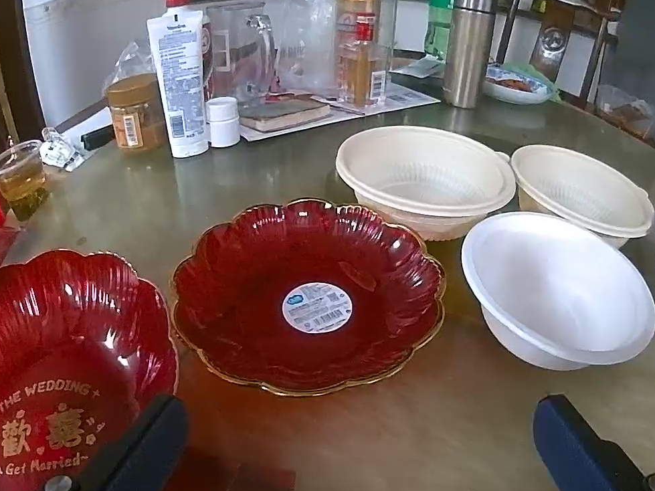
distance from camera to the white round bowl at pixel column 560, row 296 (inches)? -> Approximately 10.6 inches.
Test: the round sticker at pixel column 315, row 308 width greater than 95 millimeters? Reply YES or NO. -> NO.
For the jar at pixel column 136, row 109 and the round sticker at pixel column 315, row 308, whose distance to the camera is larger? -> The jar.
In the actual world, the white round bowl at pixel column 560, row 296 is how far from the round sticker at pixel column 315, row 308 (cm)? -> Approximately 17.1 centimeters.
